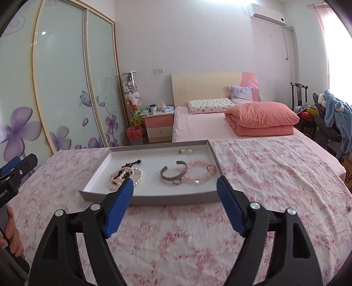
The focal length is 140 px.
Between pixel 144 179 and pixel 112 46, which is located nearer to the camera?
pixel 144 179

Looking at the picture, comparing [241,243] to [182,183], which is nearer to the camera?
[241,243]

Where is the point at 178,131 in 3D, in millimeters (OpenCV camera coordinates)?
(26, -117, 1363)

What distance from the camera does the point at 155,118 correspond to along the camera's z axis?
199.6cm

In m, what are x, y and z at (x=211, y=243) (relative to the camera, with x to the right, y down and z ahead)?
(0.055, 0.156, 0.167)

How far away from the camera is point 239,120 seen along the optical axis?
1059 millimetres

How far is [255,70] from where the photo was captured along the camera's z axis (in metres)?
1.89

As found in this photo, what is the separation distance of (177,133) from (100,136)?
993 millimetres

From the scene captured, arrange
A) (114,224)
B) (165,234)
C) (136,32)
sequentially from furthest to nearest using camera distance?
(136,32)
(165,234)
(114,224)

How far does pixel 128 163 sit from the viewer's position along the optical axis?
377mm

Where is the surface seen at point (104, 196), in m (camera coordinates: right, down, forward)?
(-0.148, 0.111, 0.241)

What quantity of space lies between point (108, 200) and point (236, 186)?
266 millimetres

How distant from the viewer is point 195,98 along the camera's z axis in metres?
2.10

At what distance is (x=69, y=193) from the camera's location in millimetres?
278

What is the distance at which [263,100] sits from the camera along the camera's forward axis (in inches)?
79.71

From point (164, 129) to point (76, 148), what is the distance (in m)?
1.29

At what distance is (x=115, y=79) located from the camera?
1936mm

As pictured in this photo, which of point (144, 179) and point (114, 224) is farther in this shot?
point (144, 179)

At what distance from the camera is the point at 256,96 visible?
1972 mm

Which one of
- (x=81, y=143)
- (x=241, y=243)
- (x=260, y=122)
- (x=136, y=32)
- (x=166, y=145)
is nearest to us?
(x=241, y=243)

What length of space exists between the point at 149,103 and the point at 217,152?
2059mm

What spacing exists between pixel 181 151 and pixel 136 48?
7.330ft

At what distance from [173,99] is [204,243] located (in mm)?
2125
